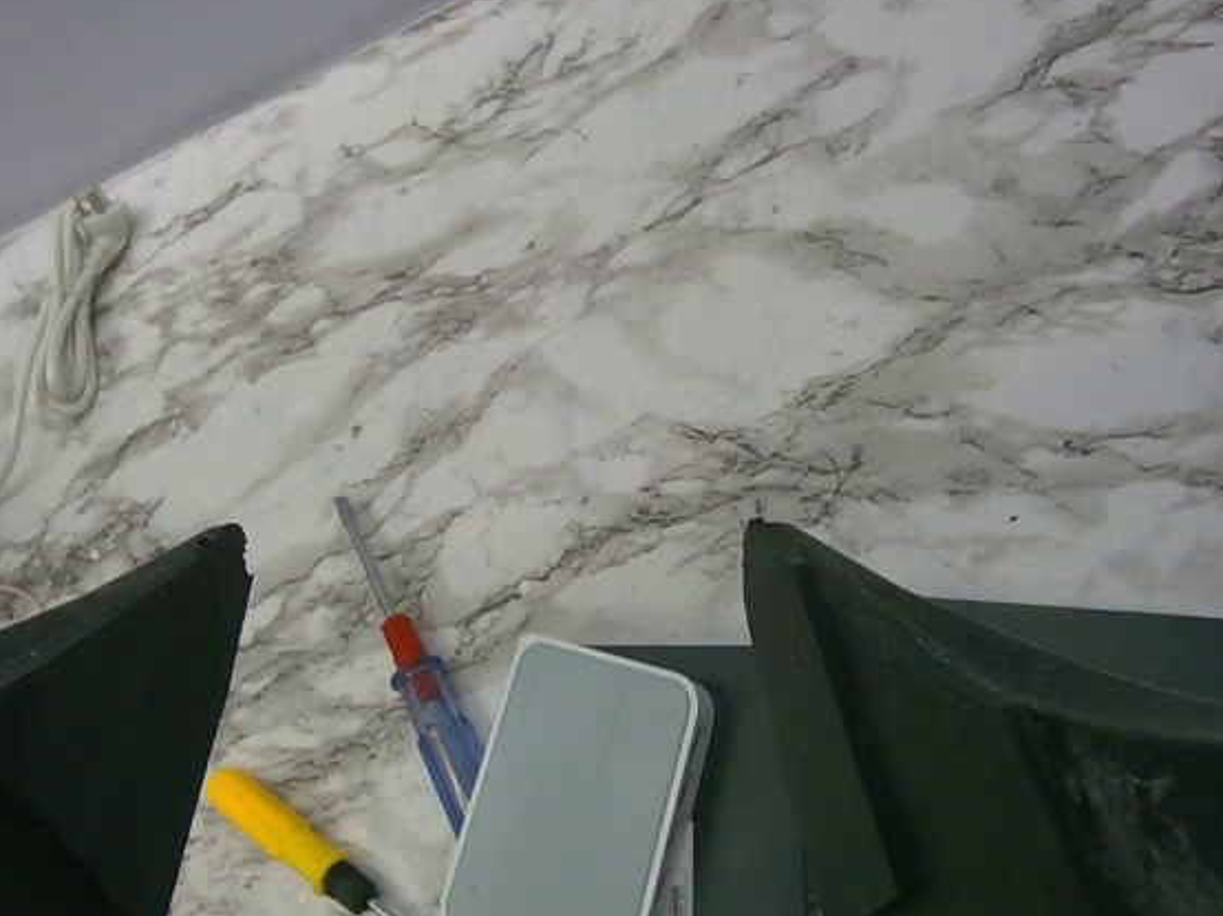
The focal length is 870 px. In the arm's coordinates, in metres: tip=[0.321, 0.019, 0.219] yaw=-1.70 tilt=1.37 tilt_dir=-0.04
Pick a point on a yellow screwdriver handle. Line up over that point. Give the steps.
Yellow screwdriver handle: at (272, 824)
Where the gripper would land: (742, 708)
Error right in the image ≈ -0.205 m
Error up in the image ≈ -0.031 m
Image right, in the arm's axes = (cos(yaw), sin(yaw)) = (cos(-1.70), sin(-1.70)) = (-0.129, -0.992)
Image up, in the arm's axes = (-sin(yaw), cos(yaw)) = (0.992, -0.129)
Move = error right × image right + error up × image up = -0.205 × (-0.129, -0.992) + (-0.031) × (0.992, -0.129) = (-0.004, 0.207) m
New position = tip + move = (0.321, 0.019) + (-0.004, 0.207) = (0.317, 0.226) m
Length of the move = √((-0.004)² + 0.207²) = 0.207 m
Lined up to begin with (within 0.02 m)? 0.207 ≥ 0.02, so no
